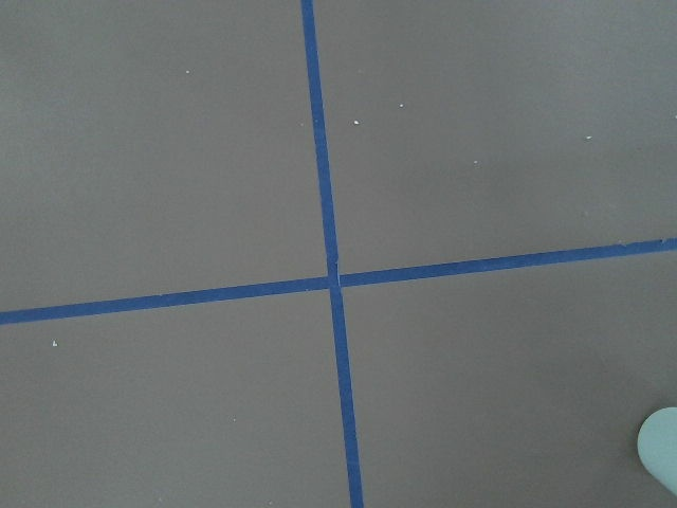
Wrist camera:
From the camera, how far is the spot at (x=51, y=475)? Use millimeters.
379 mm
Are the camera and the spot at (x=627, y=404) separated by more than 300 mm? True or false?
true
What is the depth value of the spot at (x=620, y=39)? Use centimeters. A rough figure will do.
41 cm
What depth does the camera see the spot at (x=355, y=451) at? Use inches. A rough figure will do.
15 in
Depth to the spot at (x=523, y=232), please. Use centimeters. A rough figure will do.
39 cm
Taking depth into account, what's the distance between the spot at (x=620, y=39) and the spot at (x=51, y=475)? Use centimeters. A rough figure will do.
58 cm
